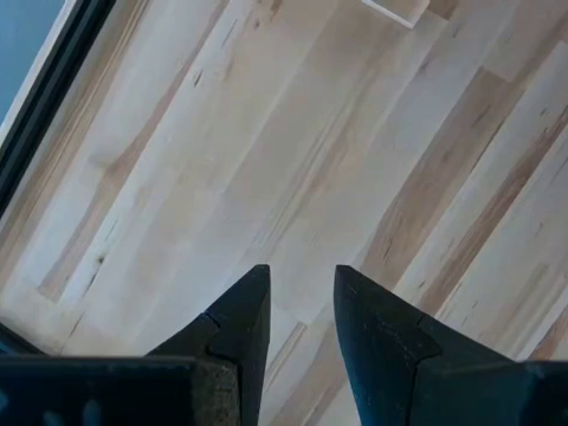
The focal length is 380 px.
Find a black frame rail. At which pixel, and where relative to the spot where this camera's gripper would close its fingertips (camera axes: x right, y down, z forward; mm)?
(18, 154), offset (-262, -76, 248)

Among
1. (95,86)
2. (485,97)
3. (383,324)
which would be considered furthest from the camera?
(95,86)

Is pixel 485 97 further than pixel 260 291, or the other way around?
pixel 485 97

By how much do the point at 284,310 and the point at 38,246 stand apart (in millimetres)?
254

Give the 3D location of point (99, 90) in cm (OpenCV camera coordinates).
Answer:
(-17.7, -11.8, 36.1)

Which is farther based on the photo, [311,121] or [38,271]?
[38,271]

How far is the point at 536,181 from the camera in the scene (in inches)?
13.30

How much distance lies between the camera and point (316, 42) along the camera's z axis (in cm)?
34.6

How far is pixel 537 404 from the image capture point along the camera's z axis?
0.124 feet

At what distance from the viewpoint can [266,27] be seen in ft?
1.142

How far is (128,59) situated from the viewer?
0.358 m

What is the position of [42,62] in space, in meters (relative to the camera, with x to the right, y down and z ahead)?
(-0.230, -0.143, 0.354)

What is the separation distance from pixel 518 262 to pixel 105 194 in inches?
15.21

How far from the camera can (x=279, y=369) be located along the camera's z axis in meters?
0.364

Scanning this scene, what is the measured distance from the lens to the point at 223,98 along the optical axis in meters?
0.354

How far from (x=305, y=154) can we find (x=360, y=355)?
0.920ft

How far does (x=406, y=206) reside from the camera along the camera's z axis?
347 mm

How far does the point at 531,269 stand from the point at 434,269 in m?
0.083
